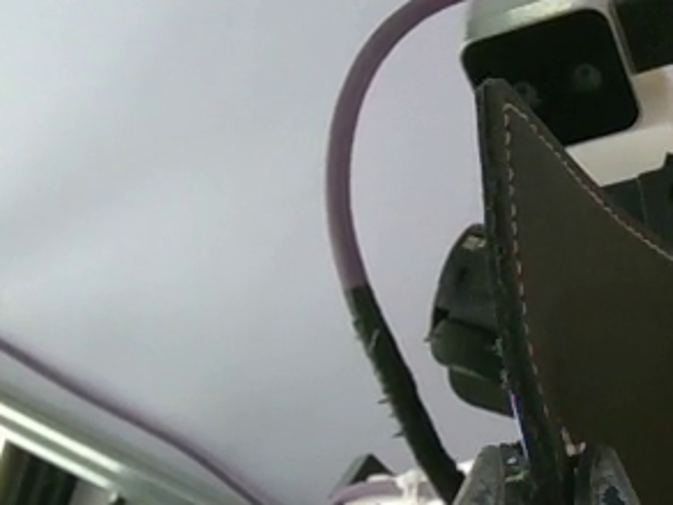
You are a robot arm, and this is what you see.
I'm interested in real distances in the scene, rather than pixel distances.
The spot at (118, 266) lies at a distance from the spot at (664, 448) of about 784 mm.
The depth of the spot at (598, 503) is 110 mm.
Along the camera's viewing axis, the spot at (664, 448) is 154 mm out.
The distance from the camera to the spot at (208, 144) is 852 mm.
